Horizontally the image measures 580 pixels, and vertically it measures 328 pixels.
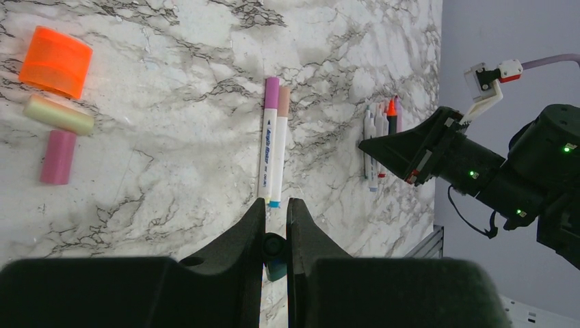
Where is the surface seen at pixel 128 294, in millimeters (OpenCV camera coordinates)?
(-17, 14, 31)

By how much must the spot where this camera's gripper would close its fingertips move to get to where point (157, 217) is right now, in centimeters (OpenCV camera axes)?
(-9.3, 1.9, 7.0)

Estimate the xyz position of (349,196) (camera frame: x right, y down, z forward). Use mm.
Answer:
(81, 41, 429)

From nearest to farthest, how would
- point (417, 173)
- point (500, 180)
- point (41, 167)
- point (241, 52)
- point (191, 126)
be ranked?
point (41, 167) < point (191, 126) < point (241, 52) < point (500, 180) < point (417, 173)

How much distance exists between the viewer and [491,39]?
66.4cm

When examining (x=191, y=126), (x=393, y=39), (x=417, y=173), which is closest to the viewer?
(x=191, y=126)

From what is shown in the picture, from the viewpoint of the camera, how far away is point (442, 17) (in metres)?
0.704

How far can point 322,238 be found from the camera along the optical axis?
0.304 feet

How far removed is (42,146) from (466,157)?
0.378 m

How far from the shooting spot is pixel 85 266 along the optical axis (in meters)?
0.033

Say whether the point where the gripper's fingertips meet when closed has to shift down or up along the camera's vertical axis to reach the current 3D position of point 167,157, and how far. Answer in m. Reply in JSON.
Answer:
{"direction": "up", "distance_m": 0.026}

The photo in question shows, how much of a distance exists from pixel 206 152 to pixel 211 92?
50 mm

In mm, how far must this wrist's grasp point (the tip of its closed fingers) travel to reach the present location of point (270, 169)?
141

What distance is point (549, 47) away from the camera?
60.3 cm

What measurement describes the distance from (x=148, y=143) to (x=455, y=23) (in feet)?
2.540

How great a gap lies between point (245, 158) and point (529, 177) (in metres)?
0.284

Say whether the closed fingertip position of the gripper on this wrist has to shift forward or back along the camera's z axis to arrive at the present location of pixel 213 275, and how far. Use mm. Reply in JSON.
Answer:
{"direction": "back", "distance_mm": 105}

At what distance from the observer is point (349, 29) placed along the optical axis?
397 millimetres

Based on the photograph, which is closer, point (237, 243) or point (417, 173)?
point (237, 243)

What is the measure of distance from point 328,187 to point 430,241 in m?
0.497

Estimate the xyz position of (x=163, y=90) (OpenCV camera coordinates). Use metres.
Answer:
(-0.094, -0.057, 0.216)

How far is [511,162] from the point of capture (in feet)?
0.998

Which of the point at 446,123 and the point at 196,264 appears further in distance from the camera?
the point at 446,123

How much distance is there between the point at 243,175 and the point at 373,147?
20.8 cm

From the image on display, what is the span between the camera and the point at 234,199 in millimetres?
273

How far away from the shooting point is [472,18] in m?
0.682

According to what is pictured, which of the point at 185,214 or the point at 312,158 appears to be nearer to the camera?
the point at 185,214
